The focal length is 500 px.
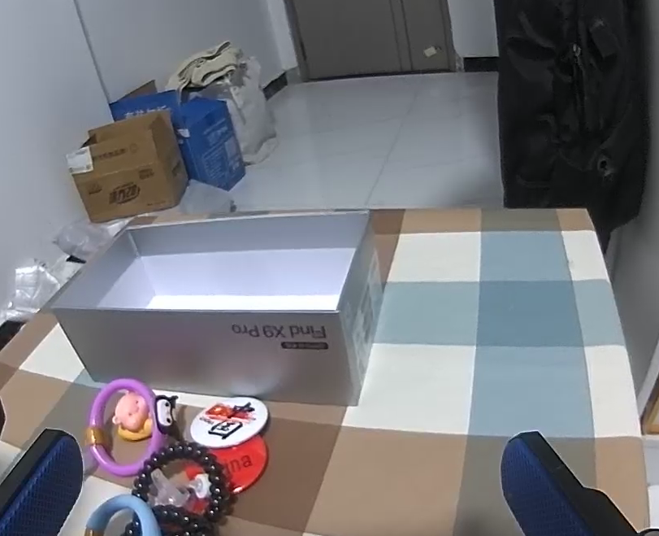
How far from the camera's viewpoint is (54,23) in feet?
3.645

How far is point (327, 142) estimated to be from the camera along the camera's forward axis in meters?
1.767

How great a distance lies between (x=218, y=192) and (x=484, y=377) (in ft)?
4.009

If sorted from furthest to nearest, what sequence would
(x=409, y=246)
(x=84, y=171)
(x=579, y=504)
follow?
(x=84, y=171), (x=409, y=246), (x=579, y=504)

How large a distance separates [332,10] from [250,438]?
2.536 meters

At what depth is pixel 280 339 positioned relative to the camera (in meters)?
0.235

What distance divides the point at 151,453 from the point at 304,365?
3.57 inches

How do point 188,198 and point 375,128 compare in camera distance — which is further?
point 375,128

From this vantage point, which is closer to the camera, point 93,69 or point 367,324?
point 367,324

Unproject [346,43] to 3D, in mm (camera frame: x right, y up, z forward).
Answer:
(102, 1169, 2433)

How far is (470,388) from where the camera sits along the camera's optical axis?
24.7 centimetres

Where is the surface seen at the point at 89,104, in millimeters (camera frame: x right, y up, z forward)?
(-686, 483, 1283)

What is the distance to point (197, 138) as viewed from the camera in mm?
1374

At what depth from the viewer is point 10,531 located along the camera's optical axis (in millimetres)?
63

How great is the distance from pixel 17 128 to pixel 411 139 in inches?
48.50

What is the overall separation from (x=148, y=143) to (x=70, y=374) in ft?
3.121

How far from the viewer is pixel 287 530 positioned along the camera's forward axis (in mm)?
196

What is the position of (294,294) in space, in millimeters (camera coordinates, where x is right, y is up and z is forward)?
(-23, -17, 337)

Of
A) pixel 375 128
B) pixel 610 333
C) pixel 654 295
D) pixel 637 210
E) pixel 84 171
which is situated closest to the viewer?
pixel 610 333

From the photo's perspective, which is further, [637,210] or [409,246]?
[637,210]

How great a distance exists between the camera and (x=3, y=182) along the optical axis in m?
1.021

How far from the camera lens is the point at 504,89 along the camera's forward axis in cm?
52.2

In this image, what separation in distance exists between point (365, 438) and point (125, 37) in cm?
158.5
